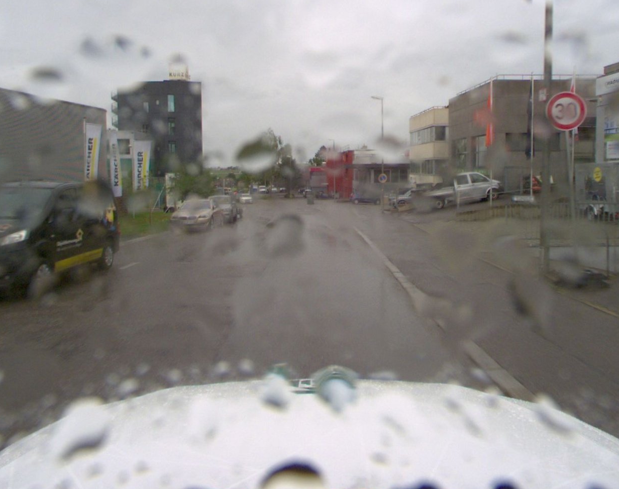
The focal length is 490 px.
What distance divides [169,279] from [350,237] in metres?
9.04

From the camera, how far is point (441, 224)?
68.5ft

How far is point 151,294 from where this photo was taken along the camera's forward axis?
7585 millimetres

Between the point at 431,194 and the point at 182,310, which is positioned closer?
the point at 182,310

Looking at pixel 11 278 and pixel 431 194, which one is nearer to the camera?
pixel 11 278

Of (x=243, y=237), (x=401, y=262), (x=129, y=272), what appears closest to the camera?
(x=129, y=272)

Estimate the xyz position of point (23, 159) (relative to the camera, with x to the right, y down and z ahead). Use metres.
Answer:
(-16.73, -4.92, 27.89)

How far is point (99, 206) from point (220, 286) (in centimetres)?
342

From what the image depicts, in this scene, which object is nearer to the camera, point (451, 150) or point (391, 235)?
point (391, 235)

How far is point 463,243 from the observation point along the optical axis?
44.0 feet

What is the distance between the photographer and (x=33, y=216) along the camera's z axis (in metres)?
7.57

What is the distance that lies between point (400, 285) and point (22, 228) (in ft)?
19.7

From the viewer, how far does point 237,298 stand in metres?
7.32

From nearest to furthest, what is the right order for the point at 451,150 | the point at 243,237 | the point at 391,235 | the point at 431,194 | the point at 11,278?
the point at 11,278
the point at 391,235
the point at 243,237
the point at 431,194
the point at 451,150

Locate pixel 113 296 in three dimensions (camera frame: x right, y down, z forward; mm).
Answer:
(-3011, 772, 7550)

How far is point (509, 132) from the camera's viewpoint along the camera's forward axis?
7838 millimetres

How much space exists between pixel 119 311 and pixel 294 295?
2525mm

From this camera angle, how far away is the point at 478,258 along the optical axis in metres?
10.6

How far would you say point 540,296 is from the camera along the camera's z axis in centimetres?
700

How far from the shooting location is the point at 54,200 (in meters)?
8.64

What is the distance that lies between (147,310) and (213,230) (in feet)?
49.3

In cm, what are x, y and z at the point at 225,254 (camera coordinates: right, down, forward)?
(-222, 21, 1289)

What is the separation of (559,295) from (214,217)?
16648mm
